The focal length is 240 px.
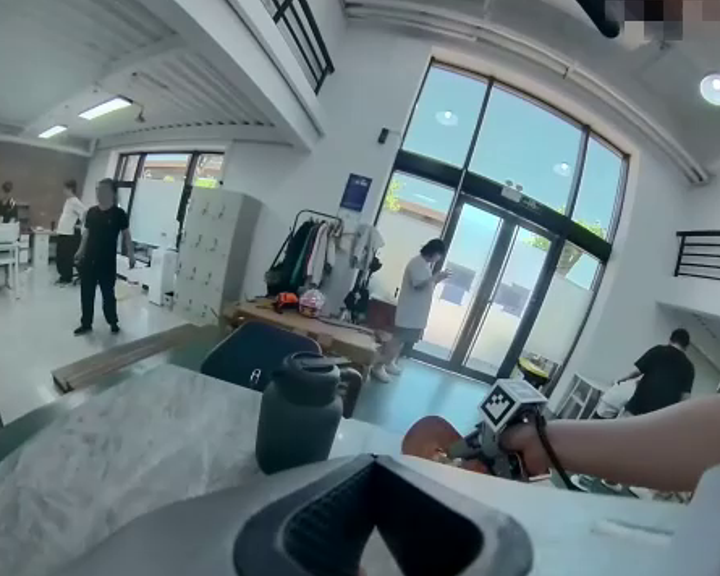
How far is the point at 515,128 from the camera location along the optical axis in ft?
9.577

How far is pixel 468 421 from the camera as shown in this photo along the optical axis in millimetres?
2081

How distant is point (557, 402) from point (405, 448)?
3.894 meters

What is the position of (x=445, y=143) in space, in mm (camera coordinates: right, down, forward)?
(1127, -2009, 3098)

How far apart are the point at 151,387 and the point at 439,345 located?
3.365 meters

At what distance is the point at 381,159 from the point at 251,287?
2401 mm

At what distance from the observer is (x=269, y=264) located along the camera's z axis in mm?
3270

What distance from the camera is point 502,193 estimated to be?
2.981 meters

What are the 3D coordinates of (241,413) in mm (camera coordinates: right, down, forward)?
(-267, 269, 467)

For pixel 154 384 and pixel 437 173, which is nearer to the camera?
pixel 154 384

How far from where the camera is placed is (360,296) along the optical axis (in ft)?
9.285

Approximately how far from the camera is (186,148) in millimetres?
3583

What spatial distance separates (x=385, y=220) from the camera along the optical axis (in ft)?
10.822

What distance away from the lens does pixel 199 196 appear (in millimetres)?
2914

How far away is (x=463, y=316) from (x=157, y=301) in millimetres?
4453

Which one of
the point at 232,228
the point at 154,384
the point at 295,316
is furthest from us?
the point at 232,228

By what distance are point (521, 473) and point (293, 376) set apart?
371 millimetres

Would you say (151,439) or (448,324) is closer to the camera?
(151,439)

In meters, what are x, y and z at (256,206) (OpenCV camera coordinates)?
(-1.355, -1.108, 3.135)

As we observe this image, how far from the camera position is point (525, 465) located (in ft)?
0.844

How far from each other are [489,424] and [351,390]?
24.6cm

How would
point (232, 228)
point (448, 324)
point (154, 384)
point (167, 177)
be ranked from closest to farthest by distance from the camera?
1. point (154, 384)
2. point (232, 228)
3. point (448, 324)
4. point (167, 177)

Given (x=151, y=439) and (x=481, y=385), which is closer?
(x=151, y=439)
